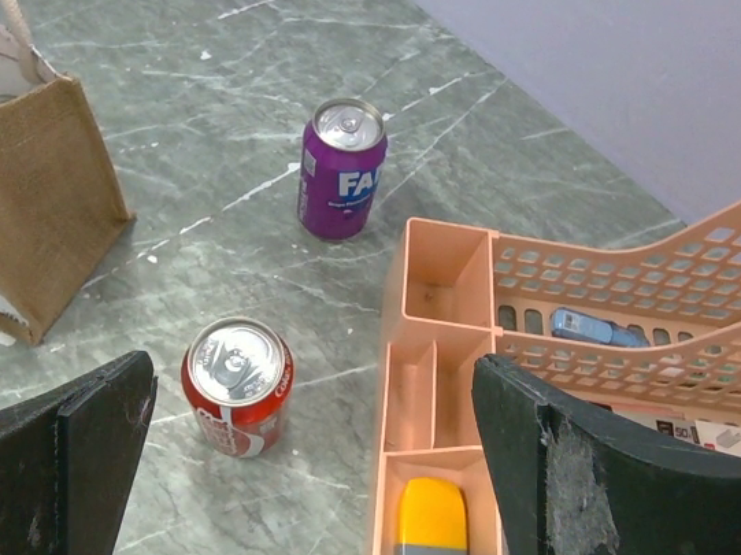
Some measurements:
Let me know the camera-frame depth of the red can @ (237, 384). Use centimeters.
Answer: 29.7 cm
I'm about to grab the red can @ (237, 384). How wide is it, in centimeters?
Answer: 6.1 cm
